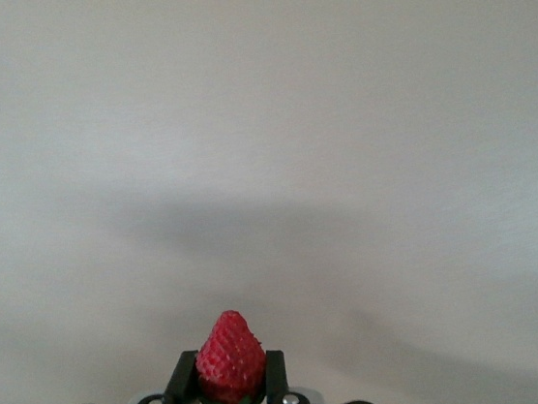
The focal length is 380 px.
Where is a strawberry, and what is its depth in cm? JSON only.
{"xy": [231, 357], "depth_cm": 14.1}
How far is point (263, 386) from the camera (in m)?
0.142
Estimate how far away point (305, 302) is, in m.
0.240
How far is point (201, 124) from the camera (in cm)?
25.8
